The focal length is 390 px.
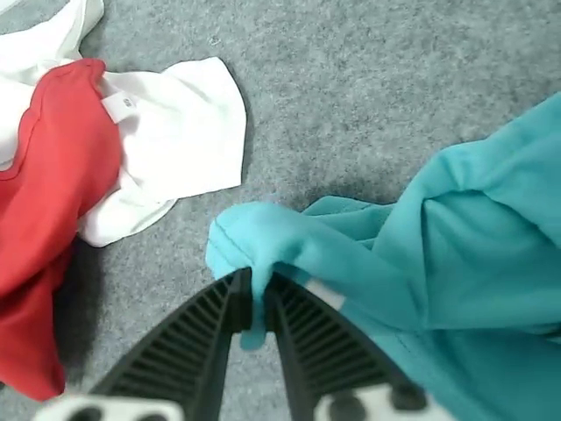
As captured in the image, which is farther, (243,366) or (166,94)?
(166,94)

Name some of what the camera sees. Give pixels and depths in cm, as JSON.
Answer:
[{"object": "teal shirt", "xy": [456, 246], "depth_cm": 14.0}]

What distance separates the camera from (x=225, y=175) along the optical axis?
0.22 metres

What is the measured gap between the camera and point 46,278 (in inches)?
8.75

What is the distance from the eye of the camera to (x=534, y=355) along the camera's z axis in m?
0.13

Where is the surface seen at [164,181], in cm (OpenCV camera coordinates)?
(-6.7, -1.7, 23.1)

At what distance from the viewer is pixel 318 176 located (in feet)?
0.66

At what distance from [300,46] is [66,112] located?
0.465 feet

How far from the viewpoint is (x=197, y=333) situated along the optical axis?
97mm

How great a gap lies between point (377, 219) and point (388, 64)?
0.09m

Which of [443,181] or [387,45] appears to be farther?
[387,45]

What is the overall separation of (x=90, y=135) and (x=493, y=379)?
22.2 cm

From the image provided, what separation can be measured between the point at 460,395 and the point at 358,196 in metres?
0.09

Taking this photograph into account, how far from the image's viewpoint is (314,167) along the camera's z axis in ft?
0.67

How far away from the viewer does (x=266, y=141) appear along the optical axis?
0.724 ft

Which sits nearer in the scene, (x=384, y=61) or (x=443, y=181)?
(x=443, y=181)

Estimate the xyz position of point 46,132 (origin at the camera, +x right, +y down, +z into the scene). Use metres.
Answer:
(-0.143, -0.049, 0.244)

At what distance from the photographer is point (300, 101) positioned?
219 mm
